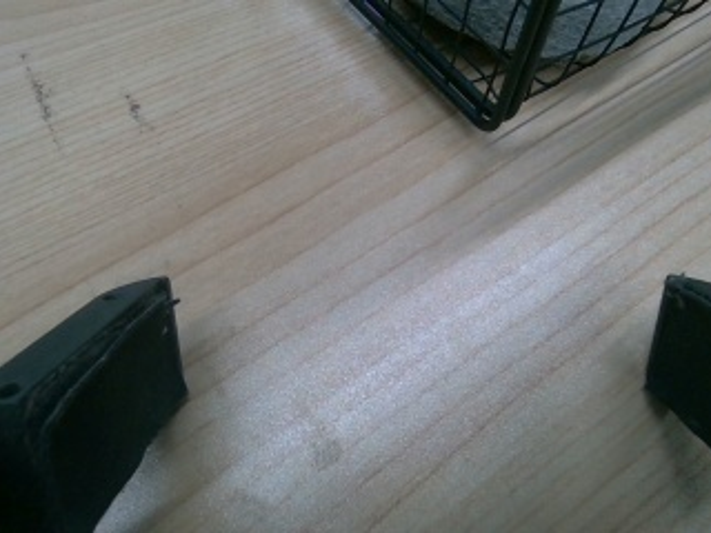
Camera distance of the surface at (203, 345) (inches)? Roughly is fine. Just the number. 4
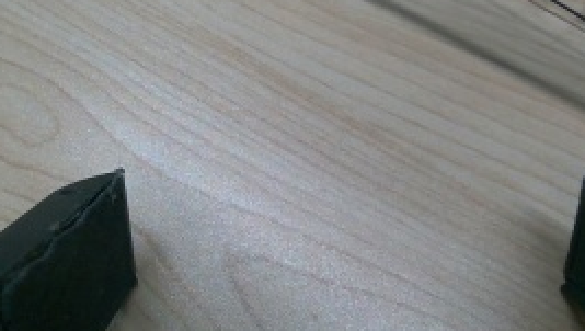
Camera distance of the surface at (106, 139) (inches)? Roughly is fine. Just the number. 4
